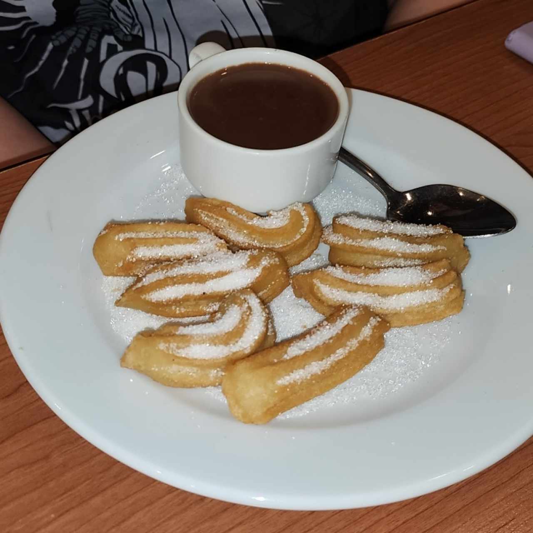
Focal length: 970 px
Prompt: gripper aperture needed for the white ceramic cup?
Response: 0.079m

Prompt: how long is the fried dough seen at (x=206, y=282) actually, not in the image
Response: 0.073m

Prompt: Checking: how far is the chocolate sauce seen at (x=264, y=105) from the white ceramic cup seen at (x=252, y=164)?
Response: 0.039m

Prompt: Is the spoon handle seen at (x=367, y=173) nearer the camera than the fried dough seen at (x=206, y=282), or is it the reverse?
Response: The fried dough

